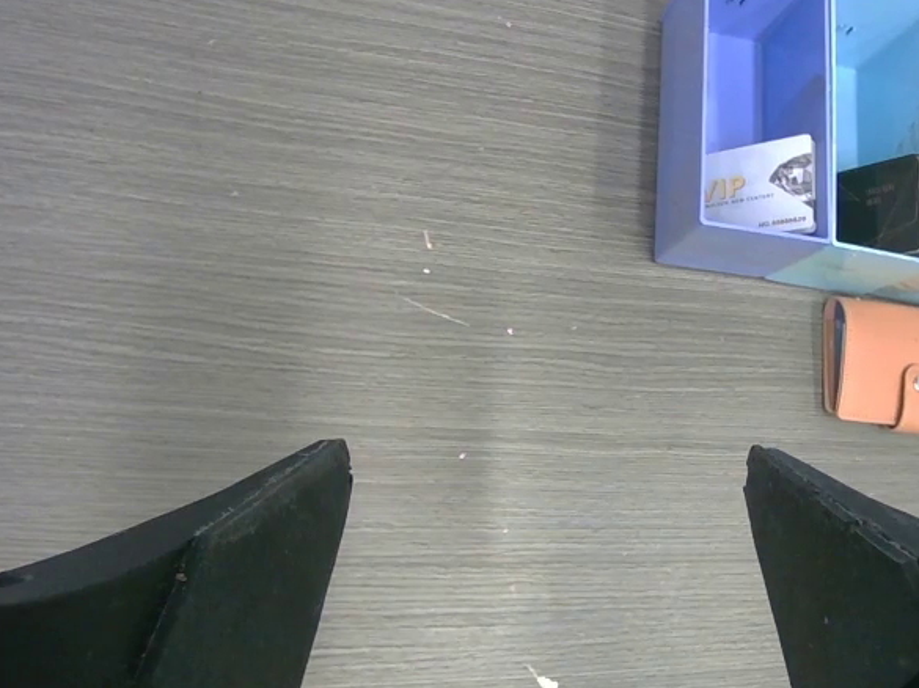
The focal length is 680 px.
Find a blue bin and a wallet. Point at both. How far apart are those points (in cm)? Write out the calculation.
Blue bin: pixel (833, 65), depth ≈ 36.9 cm
Wallet: pixel (902, 371), depth ≈ 41.6 cm
Gap in the image plane ≈ 17.9 cm
Depth gap = 41.6 − 36.9 = 4.7 cm
Total distance = √(gap in the image plane² + depth gap²) = √(17.9² + 4.7²) = 18.5 cm
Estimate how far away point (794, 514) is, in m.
0.12
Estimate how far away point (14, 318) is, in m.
0.32
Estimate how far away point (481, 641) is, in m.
0.35
